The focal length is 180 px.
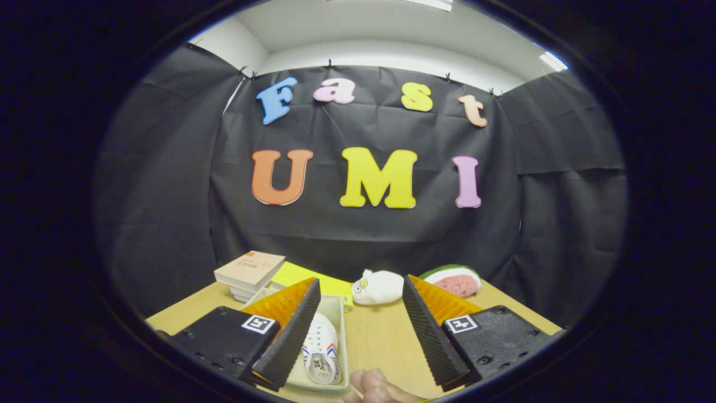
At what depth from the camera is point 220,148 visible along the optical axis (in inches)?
27.59

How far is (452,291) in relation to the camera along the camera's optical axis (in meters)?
0.48

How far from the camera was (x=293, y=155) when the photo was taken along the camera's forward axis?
77.6 centimetres

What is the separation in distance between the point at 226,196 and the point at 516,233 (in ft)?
5.22

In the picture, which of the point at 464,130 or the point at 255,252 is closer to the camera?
the point at 255,252

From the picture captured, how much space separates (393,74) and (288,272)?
4.176 ft

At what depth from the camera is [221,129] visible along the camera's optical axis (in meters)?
0.69

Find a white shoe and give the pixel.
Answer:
[322, 350]

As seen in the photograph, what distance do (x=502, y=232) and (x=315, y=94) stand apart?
1.34 m

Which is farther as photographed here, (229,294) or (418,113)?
(418,113)

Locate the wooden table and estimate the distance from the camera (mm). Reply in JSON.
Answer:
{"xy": [386, 336], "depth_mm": 338}

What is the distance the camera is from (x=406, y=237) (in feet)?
2.59

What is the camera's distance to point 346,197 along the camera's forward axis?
0.79m

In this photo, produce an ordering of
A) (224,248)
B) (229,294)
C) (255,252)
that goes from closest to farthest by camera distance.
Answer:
(229,294), (255,252), (224,248)

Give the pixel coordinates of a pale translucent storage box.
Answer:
(339,313)

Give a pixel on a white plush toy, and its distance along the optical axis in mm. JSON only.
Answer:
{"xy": [377, 287], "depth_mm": 500}

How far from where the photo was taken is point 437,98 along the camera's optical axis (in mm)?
802

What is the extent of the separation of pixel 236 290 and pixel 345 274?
20.13 inches

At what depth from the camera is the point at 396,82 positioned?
794 mm

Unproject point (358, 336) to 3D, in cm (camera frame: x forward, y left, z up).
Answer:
(33.4, 1.1, -37.7)

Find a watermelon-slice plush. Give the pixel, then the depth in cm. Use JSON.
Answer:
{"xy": [453, 280], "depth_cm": 49.3}

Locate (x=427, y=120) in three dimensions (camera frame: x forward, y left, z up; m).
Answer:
(0.807, -0.336, 0.519)
